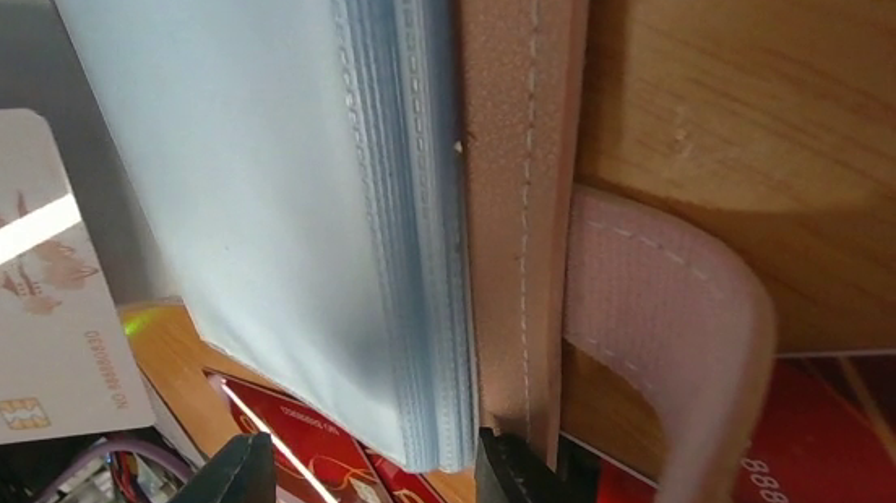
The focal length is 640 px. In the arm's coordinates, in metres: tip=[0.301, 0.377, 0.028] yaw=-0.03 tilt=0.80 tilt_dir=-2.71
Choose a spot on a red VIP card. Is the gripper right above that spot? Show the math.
Red VIP card: at (323, 471)
Spot straight below the gripper: (401, 440)
Error right in the image ~ -0.037 m
Error up in the image ~ -0.081 m
Image right, in the arm's axes = (cos(yaw), sin(yaw)) = (cos(-0.03), sin(-0.03)) = (1.000, -0.030)
Image up, in the arm's axes = (-sin(yaw), cos(yaw)) = (0.030, 1.000)
Move = error right * image right + error up * image up = -0.037 * (1.000, -0.030) + (-0.081) * (0.030, 1.000) = (-0.039, -0.080) m
Goal = tip + move = (0.301, 0.377) + (-0.039, -0.080) = (0.262, 0.297) m
Length of the move = sqrt((-0.039)**2 + (-0.080)**2) = 0.089 m
Lined up (within 0.02 m)? 0.089 >= 0.02, so no
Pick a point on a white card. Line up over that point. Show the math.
White card: at (7, 351)
Spot straight below the gripper: (401, 440)
Error right in the image ~ -0.074 m
Error up in the image ~ -0.012 m (as if seen from straight overhead; perspective puts the point's pixel above the landing spot)
Image right, in the arm's axes = (cos(yaw), sin(yaw)) = (cos(-0.03), sin(-0.03)) = (1.000, -0.030)
Image up, in the arm's axes = (-sin(yaw), cos(yaw)) = (0.030, 1.000)
Move = error right * image right + error up * image up = -0.074 * (1.000, -0.030) + (-0.012) * (0.030, 1.000) = (-0.074, -0.010) m
Goal = tip + move = (0.301, 0.377) + (-0.074, -0.010) = (0.227, 0.367) m
Length of the move = sqrt((-0.074)**2 + (-0.010)**2) = 0.075 m
Lined up already (within 0.02 m)? 0.075 >= 0.02, so no
